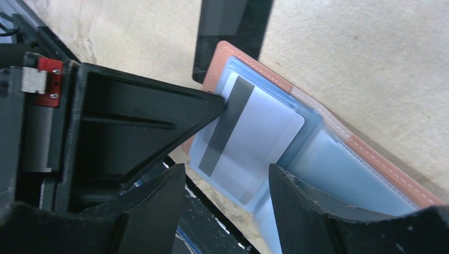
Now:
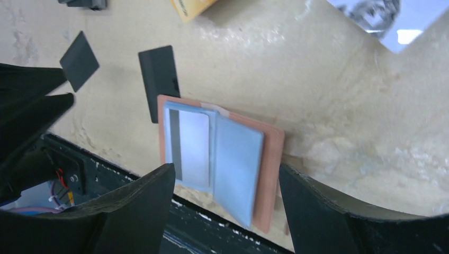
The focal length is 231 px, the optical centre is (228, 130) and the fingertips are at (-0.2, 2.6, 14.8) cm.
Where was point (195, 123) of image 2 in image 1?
[272, 119]
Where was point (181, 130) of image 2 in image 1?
[241, 118]
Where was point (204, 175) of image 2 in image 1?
[245, 190]
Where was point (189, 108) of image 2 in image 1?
[272, 88]
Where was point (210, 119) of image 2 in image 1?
[305, 126]
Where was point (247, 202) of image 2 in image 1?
out of view
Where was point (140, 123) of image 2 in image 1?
[171, 71]
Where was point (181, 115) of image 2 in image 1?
[254, 94]
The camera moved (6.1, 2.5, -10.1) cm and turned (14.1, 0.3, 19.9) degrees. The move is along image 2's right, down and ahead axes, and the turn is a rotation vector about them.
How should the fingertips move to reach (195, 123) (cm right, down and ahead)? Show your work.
In image 1: (272, 119)
Lens distortion: small
Without the rotation = (272, 119) rotated by (-14.1, -0.3, -19.9) degrees = (275, 161)
Disparity in x = 275 - 195 = 80 px
Pixels from centre = 275 - 228 = 47 px
Depth = (focal length × move right - pixels from centre × move ahead) / disparity = (231 × 6.1 - 47 × (-10.1)) / 80 = (1409.1 - (-474.7)) / 80 = 1883.8 / 80 = 23.5 cm
Right of the camera = (x - centre x) × depth / focal length = (195 - 228) × 23.5 / 231 = -3.4 cm
Down from the camera = (y - centre y) × depth / focal length = (123 - 130) × 23.5 / 231 = -0.7 cm
From the fingertips = (right, down, depth) - fingertips = (-3.4, -0.7, 23.5) - (-0.2, 2.6, 14.8) = (-3.2, -3.3, 8.7) cm
Would closing now pinch that exact spot? no
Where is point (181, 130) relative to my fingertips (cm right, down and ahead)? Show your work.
In image 1: (241, 118)
Lens distortion: small
Without the rotation = (241, 118) rotated by (-14.1, -0.3, -19.9) degrees = (245, 171)
Disparity in x = 245 - 181 = 64 px
Pixels from centre = 245 - 228 = 17 px
Depth = (focal length × move right - pixels from centre × move ahead) / disparity = (231 × 6.1 - 17 × (-10.1)) / 64 = (1409.1 - (-171.7)) / 64 = 1580.8 / 64 = 24.7 cm
Right of the camera = (x - centre x) × depth / focal length = (181 - 228) × 24.7 / 231 = -5.0 cm
Down from the camera = (y - centre y) × depth / focal length = (130 - 130) × 24.7 / 231 = 0.0 cm
From the fingertips = (right, down, depth) - fingertips = (-5.0, 0.0, 24.7) - (-0.2, 2.6, 14.8) = (-4.8, -2.6, 9.9) cm
Would closing now pinch that exact spot? no
